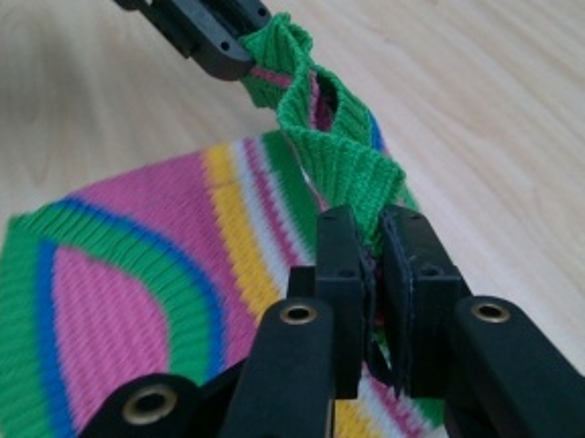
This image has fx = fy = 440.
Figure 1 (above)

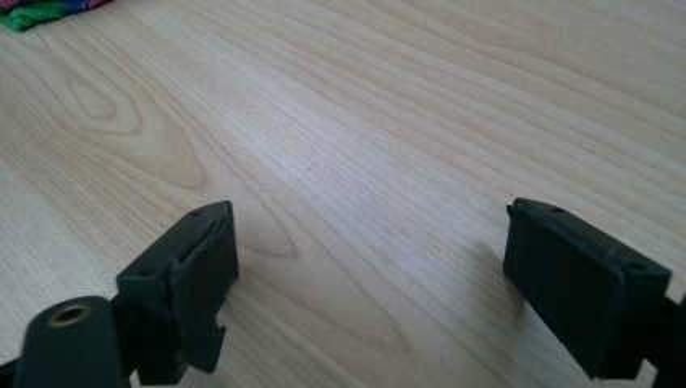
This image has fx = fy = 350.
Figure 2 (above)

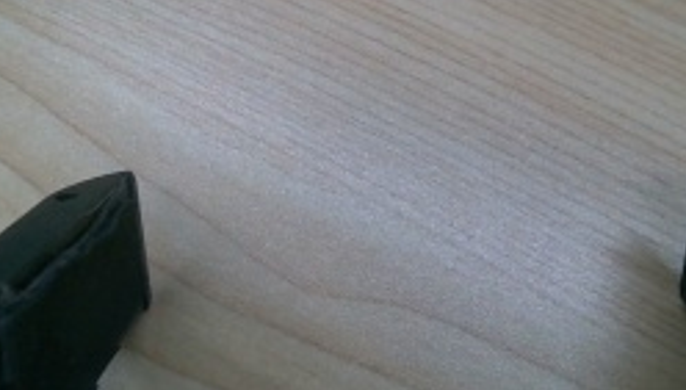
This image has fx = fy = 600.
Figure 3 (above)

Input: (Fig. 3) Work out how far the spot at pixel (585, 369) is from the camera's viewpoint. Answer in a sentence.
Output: The distance between the lens and the spot at pixel (585, 369) is 3.8 inches.
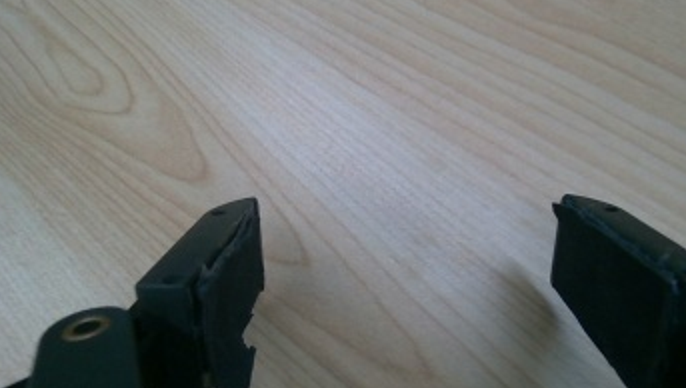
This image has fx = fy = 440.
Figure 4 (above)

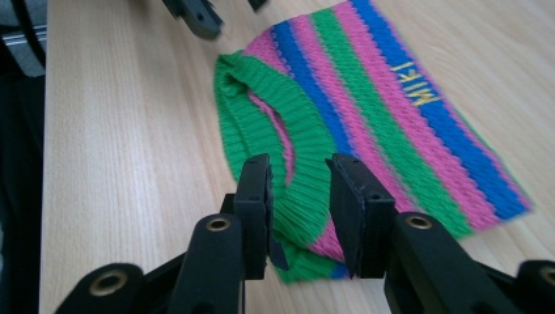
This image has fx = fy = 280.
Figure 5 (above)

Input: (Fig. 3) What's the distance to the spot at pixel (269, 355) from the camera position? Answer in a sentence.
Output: The camera is separated from the spot at pixel (269, 355) by 3.9 inches.
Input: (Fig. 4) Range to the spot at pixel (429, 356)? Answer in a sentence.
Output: The spot at pixel (429, 356) sits 4.1 inches from the camera.
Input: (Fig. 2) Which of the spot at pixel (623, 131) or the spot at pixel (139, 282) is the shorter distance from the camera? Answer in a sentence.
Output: Of the two, the spot at pixel (623, 131) and the spot at pixel (139, 282), the one nearest the camera is the spot at pixel (139, 282).
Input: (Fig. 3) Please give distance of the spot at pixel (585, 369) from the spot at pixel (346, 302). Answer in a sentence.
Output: The vector from the spot at pixel (585, 369) to the spot at pixel (346, 302) has a length of 1.5 inches.
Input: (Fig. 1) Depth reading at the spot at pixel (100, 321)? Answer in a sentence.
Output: The camera sees the spot at pixel (100, 321) at a depth of 7.3 inches.
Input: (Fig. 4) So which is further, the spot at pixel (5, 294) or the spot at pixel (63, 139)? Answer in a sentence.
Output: Of the spot at pixel (5, 294) and the spot at pixel (63, 139), the camera is farther from the spot at pixel (63, 139).
